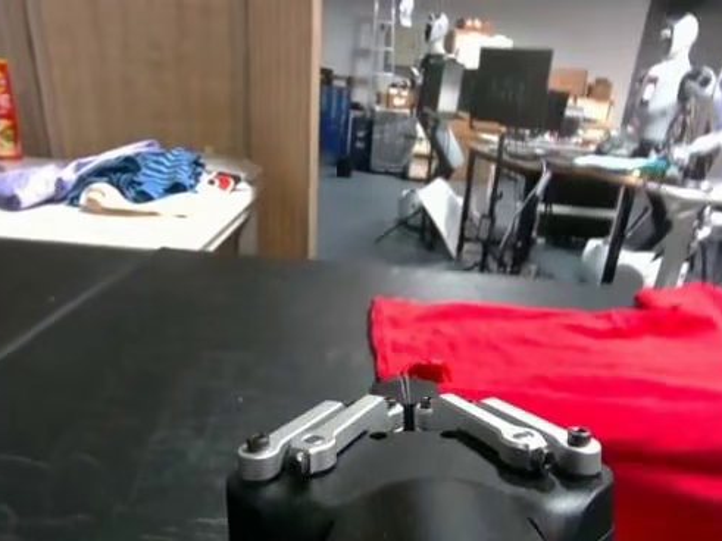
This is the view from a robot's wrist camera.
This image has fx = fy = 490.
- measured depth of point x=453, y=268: 3.04 metres
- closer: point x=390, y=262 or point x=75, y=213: Point x=75, y=213
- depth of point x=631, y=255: 2.62 metres
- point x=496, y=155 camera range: 2.45 metres
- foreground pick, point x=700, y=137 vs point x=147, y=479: Point x=147, y=479
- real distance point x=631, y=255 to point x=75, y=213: 2.70 metres
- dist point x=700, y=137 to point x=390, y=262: 1.79 metres
